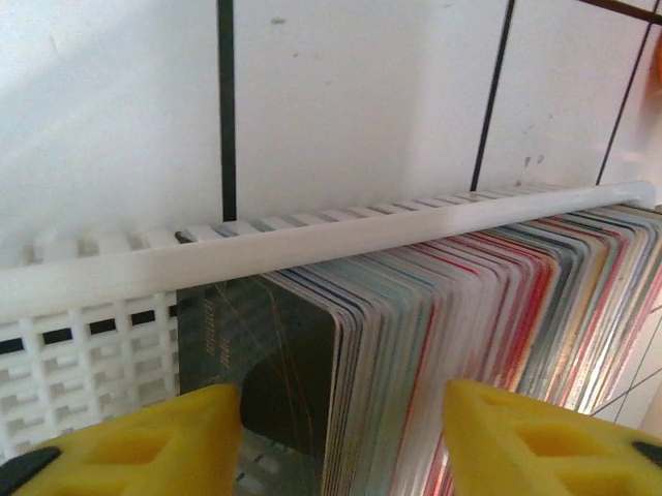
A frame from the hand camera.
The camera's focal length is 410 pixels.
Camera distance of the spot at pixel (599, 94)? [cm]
18.6 cm

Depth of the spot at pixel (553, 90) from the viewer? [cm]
16.7 cm

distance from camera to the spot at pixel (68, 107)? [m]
0.084 m

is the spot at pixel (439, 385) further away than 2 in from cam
Yes

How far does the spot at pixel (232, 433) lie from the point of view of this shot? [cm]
8.6 cm

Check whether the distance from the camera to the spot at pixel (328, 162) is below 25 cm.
Yes

